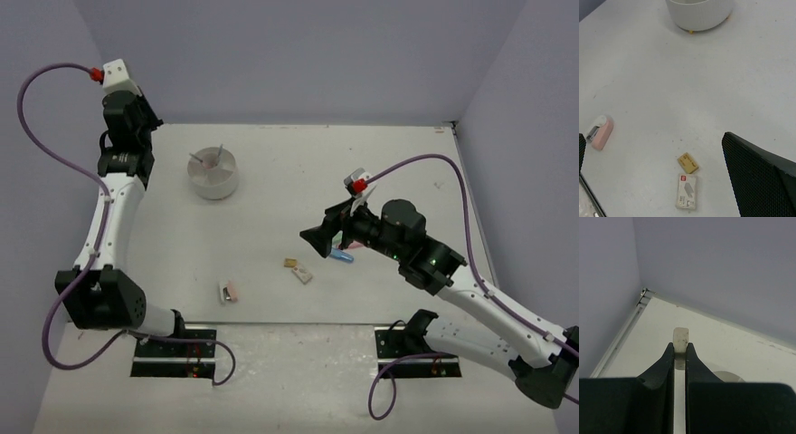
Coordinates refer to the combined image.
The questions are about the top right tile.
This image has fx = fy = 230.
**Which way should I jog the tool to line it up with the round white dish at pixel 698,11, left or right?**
right

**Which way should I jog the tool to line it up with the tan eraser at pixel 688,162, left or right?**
right

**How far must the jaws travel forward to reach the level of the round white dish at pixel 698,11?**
I'd say 36.0 centimetres.

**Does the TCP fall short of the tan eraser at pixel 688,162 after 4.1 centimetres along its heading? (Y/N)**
Y

